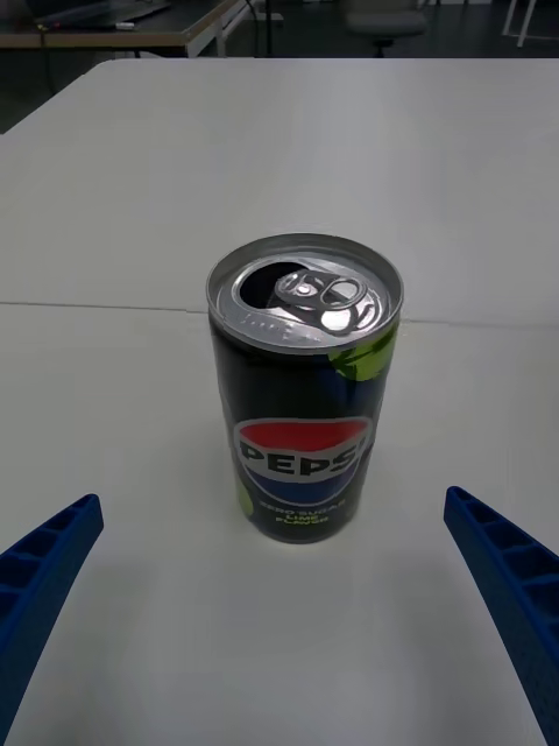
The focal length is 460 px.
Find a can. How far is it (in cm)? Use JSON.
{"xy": [305, 385], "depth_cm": 11.5}
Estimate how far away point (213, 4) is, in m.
1.473
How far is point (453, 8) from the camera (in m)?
4.668
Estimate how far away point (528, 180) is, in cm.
39.9
